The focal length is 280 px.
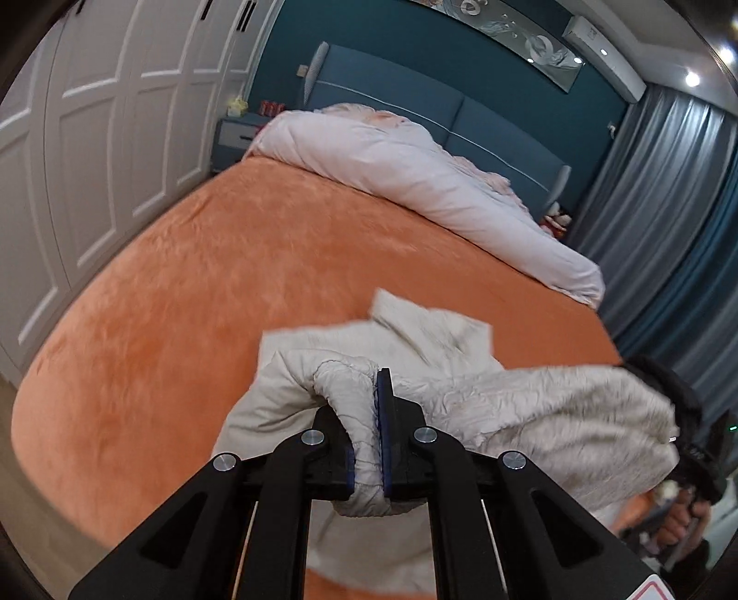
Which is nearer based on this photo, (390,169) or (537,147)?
(390,169)

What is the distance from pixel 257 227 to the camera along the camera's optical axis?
1.882 ft

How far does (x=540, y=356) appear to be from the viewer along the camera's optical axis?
2.129 ft

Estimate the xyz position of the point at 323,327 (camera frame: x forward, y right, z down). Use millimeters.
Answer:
(452, -77, 30)

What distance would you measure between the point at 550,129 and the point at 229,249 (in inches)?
87.54

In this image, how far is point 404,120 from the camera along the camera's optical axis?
4.274 ft

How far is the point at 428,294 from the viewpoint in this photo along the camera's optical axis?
2.090 feet

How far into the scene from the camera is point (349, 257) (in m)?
0.621

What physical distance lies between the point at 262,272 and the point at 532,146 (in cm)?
200.2

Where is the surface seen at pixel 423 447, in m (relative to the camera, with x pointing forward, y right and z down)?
(0.073, 0.015, 0.039)

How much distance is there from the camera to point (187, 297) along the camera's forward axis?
378 mm

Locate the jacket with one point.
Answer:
(530, 406)

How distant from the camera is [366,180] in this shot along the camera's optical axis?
36.33 inches

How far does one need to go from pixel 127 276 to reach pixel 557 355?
3.375ft

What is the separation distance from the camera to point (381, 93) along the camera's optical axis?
1.379 metres

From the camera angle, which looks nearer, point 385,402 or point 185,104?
point 385,402

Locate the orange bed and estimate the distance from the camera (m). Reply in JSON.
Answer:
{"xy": [193, 296], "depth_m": 0.383}

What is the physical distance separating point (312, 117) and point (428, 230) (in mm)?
605

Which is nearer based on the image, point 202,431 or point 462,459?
point 462,459
